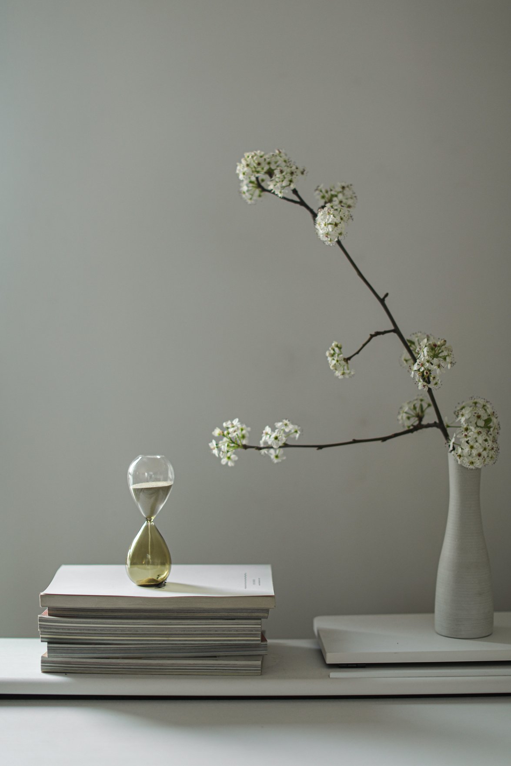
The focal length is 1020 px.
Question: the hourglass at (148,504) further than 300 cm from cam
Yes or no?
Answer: No

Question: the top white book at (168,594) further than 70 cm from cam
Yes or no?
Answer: Yes

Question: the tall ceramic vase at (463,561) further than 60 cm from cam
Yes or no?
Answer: Yes

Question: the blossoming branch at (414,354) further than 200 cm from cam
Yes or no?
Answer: No

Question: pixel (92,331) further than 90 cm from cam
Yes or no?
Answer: Yes

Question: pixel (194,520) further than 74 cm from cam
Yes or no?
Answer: Yes

